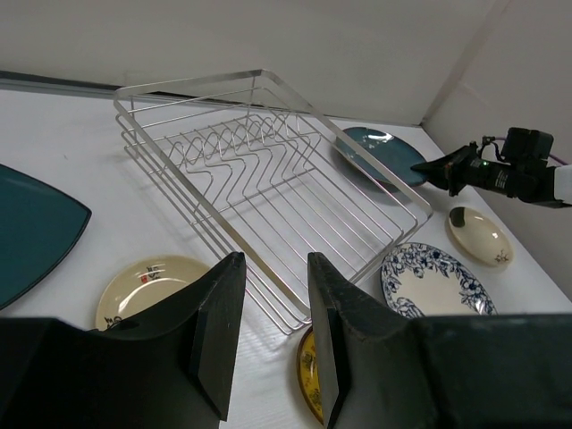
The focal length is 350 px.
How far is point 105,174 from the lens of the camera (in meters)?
0.509

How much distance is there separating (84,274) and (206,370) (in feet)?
1.275

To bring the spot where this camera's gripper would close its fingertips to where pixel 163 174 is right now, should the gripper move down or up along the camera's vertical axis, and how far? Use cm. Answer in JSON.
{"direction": "up", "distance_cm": 8.6}

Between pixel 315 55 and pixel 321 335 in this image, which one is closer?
pixel 321 335

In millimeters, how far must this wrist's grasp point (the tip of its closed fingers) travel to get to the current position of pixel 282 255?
378

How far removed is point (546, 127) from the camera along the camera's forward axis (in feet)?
2.462

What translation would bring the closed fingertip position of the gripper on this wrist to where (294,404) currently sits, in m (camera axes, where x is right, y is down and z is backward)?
(0.013, 0.192, -0.242)

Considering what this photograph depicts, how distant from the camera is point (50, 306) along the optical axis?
369 mm

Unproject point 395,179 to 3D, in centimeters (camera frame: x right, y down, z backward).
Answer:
(17.5, -6.6, -57.0)

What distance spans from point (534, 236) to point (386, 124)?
45.2 cm

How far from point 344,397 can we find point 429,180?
0.744 meters

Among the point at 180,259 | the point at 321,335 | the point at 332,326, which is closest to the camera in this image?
the point at 332,326

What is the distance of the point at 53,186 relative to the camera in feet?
1.529

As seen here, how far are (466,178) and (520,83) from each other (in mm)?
303

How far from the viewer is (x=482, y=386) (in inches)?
1.17

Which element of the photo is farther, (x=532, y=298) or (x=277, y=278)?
(x=532, y=298)

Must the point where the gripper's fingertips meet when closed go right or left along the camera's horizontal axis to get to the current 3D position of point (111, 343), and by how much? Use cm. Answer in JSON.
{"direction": "left", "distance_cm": 1.6}

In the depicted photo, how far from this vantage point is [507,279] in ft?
2.212

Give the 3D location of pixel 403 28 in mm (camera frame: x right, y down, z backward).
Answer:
(253, -420, -761)

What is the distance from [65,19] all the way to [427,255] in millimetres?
699

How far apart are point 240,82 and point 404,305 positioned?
54.0cm

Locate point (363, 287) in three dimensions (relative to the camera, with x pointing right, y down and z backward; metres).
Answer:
(0.115, 0.104, -0.536)

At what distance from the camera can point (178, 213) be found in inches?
20.08

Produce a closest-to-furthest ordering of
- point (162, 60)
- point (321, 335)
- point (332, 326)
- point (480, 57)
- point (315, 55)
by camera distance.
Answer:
1. point (332, 326)
2. point (321, 335)
3. point (162, 60)
4. point (315, 55)
5. point (480, 57)

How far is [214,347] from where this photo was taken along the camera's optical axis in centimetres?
9.2

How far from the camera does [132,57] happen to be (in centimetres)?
60.9
